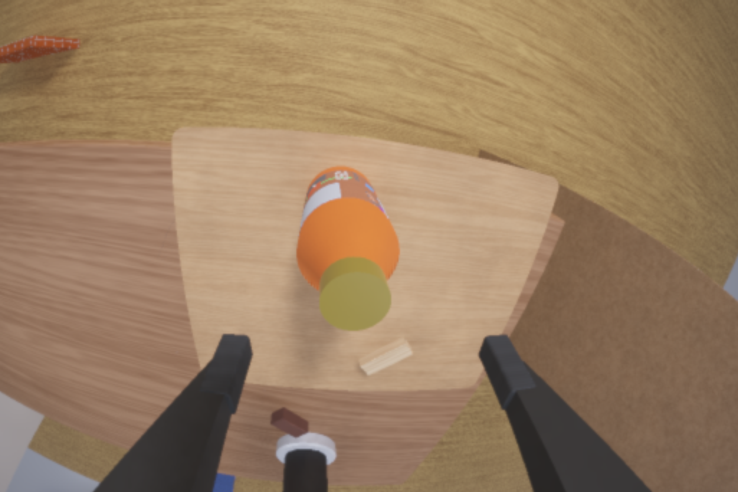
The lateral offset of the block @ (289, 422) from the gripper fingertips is 3 in to the left.
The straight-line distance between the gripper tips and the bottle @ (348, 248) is 2 in.
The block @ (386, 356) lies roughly 10 in from the fingertips.
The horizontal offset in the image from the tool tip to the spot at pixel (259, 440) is 5 in to the left.
